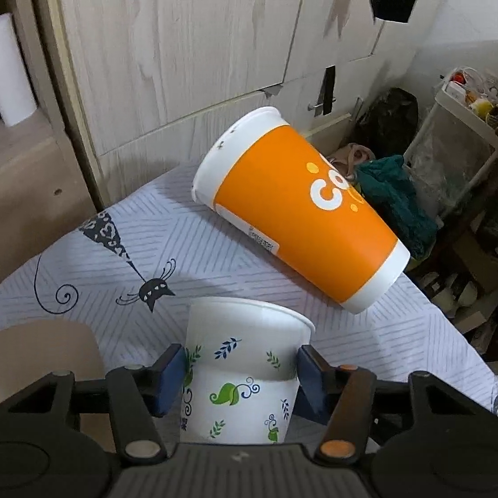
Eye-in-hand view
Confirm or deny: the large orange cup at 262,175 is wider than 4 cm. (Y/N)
Y
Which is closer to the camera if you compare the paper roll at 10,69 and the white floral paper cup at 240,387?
The nearer one is the white floral paper cup.
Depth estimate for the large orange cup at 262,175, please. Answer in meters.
Looks like 0.189 m.
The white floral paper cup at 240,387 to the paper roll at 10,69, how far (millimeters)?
My estimate is 494 mm.
